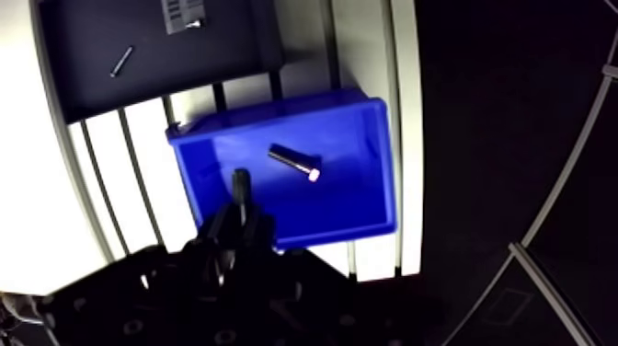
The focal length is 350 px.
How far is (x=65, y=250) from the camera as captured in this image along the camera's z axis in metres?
0.35

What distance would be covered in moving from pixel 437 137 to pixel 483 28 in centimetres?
44.0

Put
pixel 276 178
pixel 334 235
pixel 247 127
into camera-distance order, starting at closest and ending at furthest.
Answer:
pixel 247 127
pixel 334 235
pixel 276 178

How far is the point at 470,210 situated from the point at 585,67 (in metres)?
0.82

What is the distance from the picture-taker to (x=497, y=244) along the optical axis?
144.5cm

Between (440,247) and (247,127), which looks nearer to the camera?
(247,127)

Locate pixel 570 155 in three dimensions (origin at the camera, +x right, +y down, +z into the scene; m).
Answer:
(1.187, -0.123, 1.246)

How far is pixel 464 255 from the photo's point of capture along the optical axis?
146.0 cm

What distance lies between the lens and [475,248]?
1.45 metres

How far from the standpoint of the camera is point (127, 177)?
1.062 ft

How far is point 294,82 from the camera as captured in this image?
28.7 centimetres

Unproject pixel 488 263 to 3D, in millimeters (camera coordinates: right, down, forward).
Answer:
(879, 388, 1495)

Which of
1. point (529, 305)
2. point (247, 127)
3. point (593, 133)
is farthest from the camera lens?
point (529, 305)

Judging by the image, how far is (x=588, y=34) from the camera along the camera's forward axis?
1002 millimetres

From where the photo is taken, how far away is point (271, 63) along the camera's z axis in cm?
25.3

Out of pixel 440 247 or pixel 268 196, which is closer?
pixel 268 196

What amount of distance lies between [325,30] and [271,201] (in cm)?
15.9

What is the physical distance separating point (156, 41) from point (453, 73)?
3.565ft

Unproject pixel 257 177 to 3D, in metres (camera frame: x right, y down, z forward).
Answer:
(-0.044, -0.005, 0.320)

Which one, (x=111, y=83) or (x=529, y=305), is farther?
(x=529, y=305)

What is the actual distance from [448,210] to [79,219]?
131.3 cm

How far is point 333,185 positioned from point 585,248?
188.6 cm

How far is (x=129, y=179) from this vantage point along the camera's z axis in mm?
325
